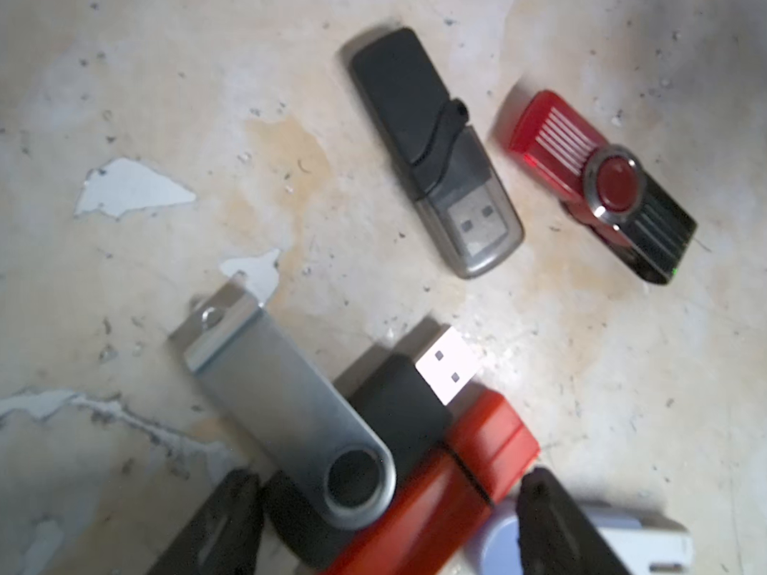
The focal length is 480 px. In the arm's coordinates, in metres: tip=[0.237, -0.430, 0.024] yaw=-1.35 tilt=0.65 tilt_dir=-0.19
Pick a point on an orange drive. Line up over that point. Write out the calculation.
Orange drive: at (425, 523)
Where the gripper would land: (401, 487)
Error right in the image ≈ 0.005 m
Error up in the image ≈ -0.007 m
Image right, in the arm's axes = (cos(yaw), sin(yaw)) = (cos(-1.35), sin(-1.35)) = (0.219, -0.976)
Image up, in the arm's axes = (-sin(yaw), cos(yaw)) = (0.976, 0.219)
Move = error right × image right + error up × image up = 0.005 × (0.219, -0.976) + (-0.007) × (0.976, 0.219) = (-0.006, -0.006) m
Goal = tip + move = (0.237, -0.430) + (-0.006, -0.006) = (0.231, -0.436) m
Length of the move = √((-0.006)² + (-0.006)²) = 0.008 m
Already lined up (within 0.02 m)? 0.008 < 0.02, so yes
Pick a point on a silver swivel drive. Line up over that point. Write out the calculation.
Silver swivel drive: at (282, 397)
Where the gripper would land: (401, 487)
Error right in the image ≈ -0.024 m
Error up in the image ≈ 0.018 m
Image right, in the arm's axes = (cos(yaw), sin(yaw)) = (cos(-1.35), sin(-1.35)) = (0.219, -0.976)
Image up, in the arm's axes = (-sin(yaw), cos(yaw)) = (0.976, 0.219)
Move = error right × image right + error up × image up = -0.024 × (0.219, -0.976) + 0.018 × (0.976, 0.219) = (0.012, 0.027) m
Goal = tip + move = (0.237, -0.430) + (0.012, 0.027) = (0.249, -0.403) m
Length of the move = √(0.012² + 0.027²) = 0.030 m
Already lined up (within 0.02 m)? 0.030 ≥ 0.02, so no
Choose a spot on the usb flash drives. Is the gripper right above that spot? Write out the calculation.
Usb flash drives: at (432, 144)
Where the gripper would land: (401, 487)
Error right in the image ≈ 0.008 m
Error up in the image ≈ 0.067 m
Image right, in the arm's axes = (cos(yaw), sin(yaw)) = (cos(-1.35), sin(-1.35)) = (0.219, -0.976)
Image up, in the arm's axes = (-sin(yaw), cos(yaw)) = (0.976, 0.219)
Move = error right × image right + error up × image up = 0.008 × (0.219, -0.976) + 0.067 × (0.976, 0.219) = (0.067, 0.007) m
Goal = tip + move = (0.237, -0.430) + (0.067, 0.007) = (0.304, -0.423) m
Length of the move = √(0.067² + 0.007²) = 0.067 m
Lined up (within 0.02 m)? 0.067 ≥ 0.02, so no
